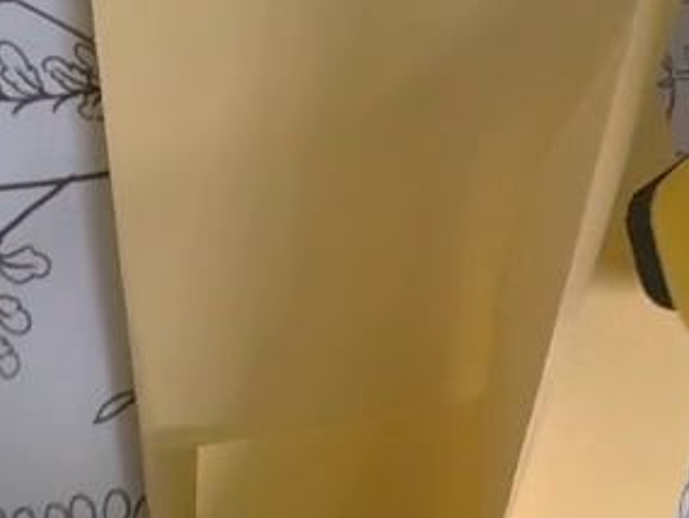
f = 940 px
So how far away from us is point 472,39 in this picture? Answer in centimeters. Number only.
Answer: 12.3
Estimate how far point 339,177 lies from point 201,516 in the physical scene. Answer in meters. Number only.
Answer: 0.040
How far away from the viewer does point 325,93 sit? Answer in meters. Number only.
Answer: 0.108
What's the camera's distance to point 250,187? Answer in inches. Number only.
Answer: 3.9
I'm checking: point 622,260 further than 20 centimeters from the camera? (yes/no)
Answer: No
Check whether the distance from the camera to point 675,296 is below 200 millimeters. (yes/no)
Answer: Yes
